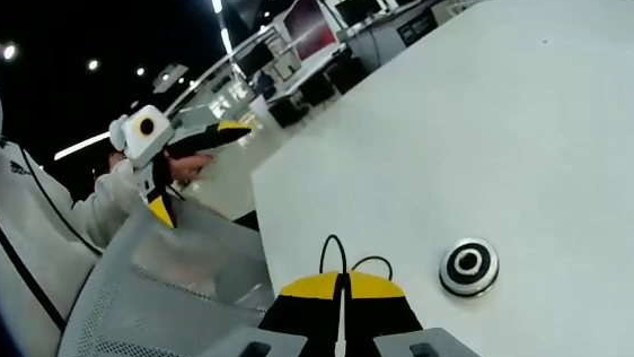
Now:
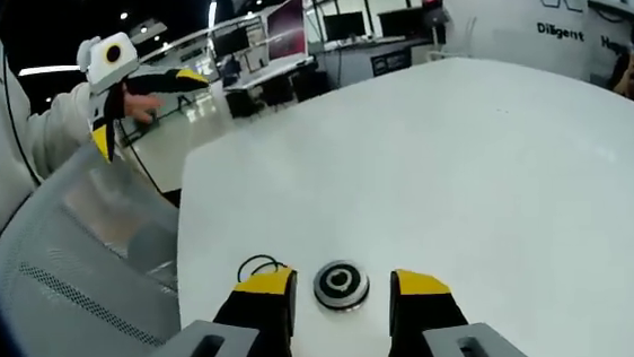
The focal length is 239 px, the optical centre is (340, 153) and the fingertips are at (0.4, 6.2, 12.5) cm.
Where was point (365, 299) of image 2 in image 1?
[496, 279]
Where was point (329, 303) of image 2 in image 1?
[461, 291]
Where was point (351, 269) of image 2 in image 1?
[478, 247]
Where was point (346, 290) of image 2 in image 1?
[478, 273]
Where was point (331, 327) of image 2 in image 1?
[464, 317]
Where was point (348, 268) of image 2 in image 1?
[474, 247]
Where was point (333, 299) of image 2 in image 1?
[464, 286]
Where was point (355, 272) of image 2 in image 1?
[484, 250]
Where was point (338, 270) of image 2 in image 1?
[465, 251]
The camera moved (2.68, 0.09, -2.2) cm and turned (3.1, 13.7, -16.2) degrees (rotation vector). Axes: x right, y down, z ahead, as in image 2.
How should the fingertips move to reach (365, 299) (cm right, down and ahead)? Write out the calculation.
Same point in image 1: (496, 279)
Lens distortion: too large to triangulate
Depth ≈ 15.9 cm
Right of the camera ≈ 1.9 cm
Down from the camera ≈ 11.2 cm
From the fingertips = (right, down, depth) − fingertips = (1.9, 11.2, 15.9) − (0.4, 6.2, 12.5) = (1.5, 5.0, 3.4) cm
Between the fingers? no
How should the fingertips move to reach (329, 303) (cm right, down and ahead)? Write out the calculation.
Same point in image 1: (461, 291)
Lens distortion: too large to triangulate
Depth ≈ 14.8 cm
Right of the camera ≈ -0.7 cm
Down from the camera ≈ 10.8 cm
From the fingertips = (right, down, depth) − fingertips = (-0.7, 10.8, 14.8) − (0.4, 6.2, 12.5) = (-1.1, 4.6, 2.3) cm
Between the fingers? no
